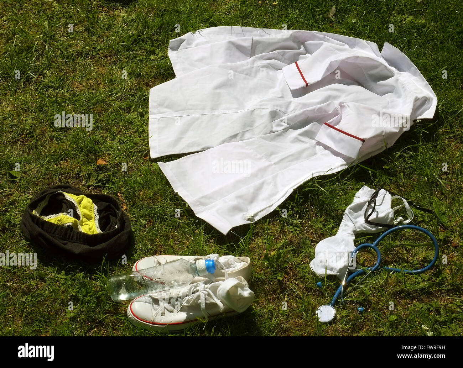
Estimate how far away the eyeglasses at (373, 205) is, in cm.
285.7
